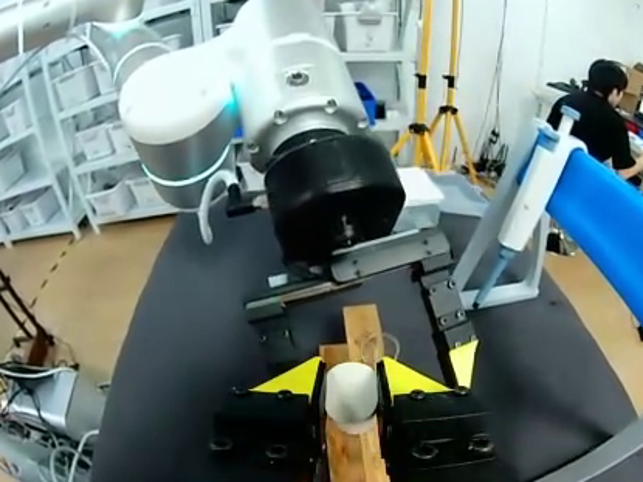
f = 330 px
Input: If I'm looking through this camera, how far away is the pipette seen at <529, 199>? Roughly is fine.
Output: 0.25 m
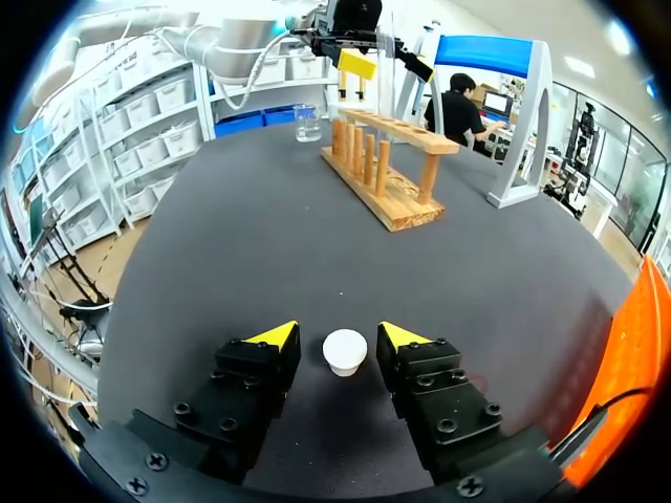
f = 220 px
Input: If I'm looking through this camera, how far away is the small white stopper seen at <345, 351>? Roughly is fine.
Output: 0.10 m
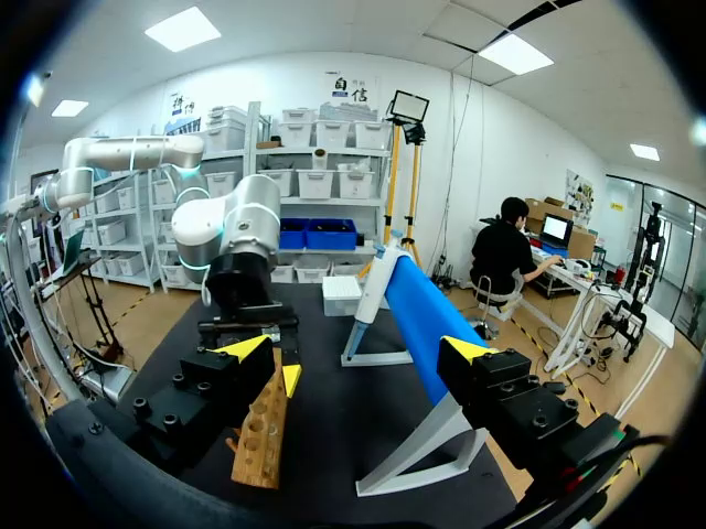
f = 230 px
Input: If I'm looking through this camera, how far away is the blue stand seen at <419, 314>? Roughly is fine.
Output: 0.23 m
